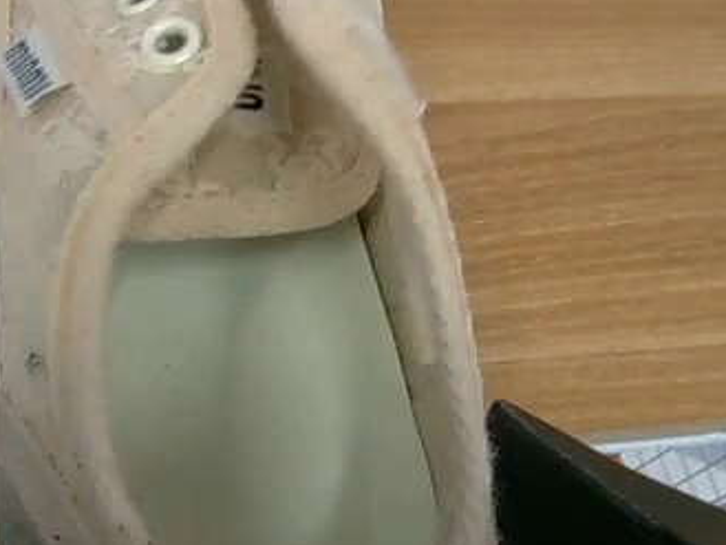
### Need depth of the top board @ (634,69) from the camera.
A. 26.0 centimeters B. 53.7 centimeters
A

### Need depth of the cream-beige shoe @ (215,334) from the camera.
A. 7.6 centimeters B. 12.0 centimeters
B

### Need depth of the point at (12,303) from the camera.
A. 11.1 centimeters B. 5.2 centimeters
A

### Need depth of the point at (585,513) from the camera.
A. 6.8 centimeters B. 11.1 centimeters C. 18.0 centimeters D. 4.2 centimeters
B

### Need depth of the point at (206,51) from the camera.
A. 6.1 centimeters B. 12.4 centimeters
B

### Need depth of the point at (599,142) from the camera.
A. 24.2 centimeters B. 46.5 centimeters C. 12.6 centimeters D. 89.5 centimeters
A

